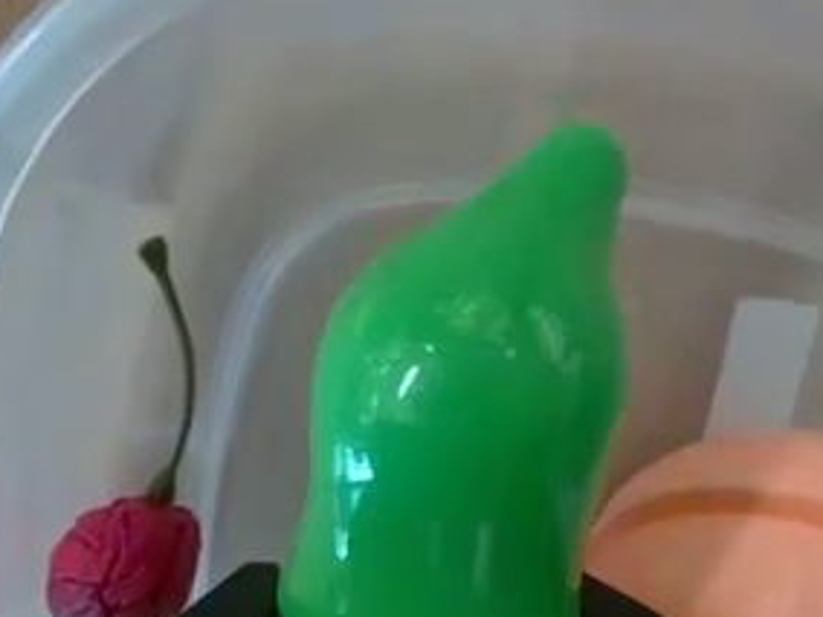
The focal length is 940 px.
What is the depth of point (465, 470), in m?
0.076
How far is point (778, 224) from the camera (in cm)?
12.2
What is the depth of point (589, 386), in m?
0.077
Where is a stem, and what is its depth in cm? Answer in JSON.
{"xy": [184, 386], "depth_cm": 12.7}
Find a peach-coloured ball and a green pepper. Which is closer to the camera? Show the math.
Peach-coloured ball: at (821, 601), depth: about 9.9 cm
Green pepper: at (462, 470), depth: about 7.6 cm
Compare the depths: 7.6 < 9.9
Closer to the camera: green pepper
